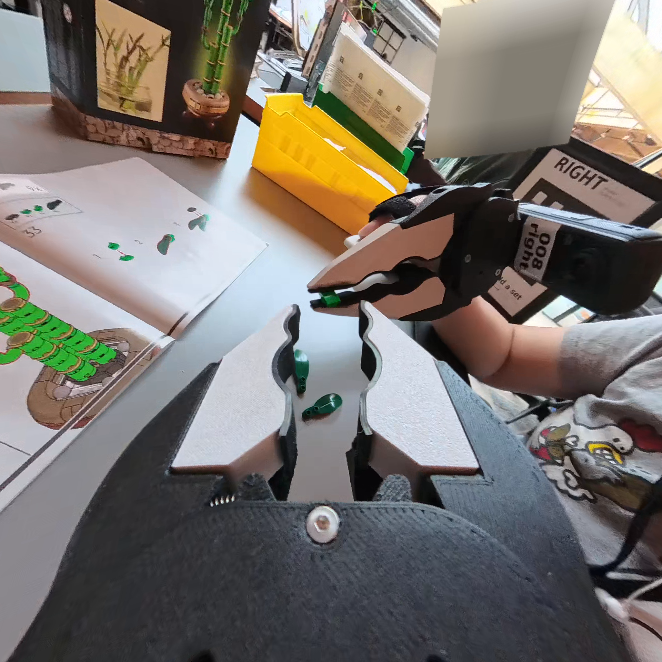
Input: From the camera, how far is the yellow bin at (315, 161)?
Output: 0.446 metres
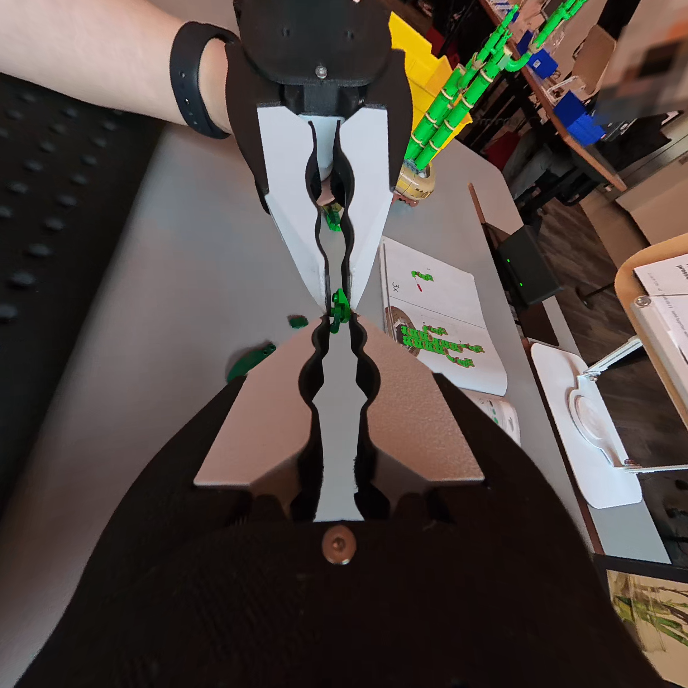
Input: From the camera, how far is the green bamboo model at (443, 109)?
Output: 0.340 metres
